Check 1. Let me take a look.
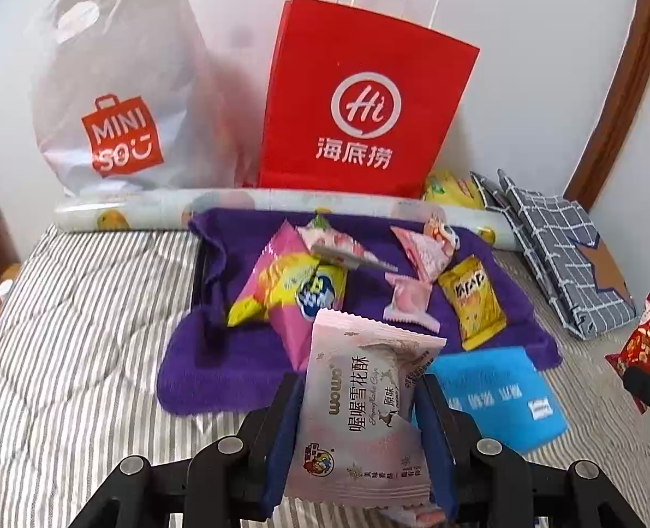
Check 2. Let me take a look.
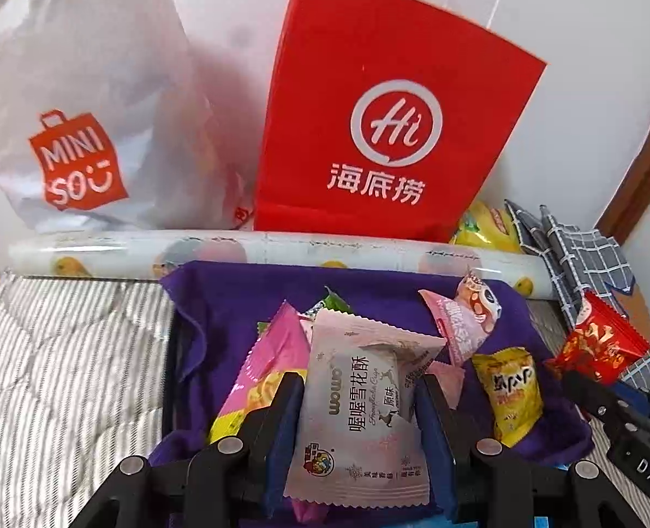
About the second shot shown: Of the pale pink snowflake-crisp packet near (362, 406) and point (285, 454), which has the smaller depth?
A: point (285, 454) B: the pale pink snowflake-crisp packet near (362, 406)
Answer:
A
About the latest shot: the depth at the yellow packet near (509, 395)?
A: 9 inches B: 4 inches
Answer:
A
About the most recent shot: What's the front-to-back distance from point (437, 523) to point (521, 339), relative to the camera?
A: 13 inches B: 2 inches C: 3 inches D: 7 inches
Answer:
D
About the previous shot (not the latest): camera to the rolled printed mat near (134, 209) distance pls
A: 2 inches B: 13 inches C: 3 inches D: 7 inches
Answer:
B
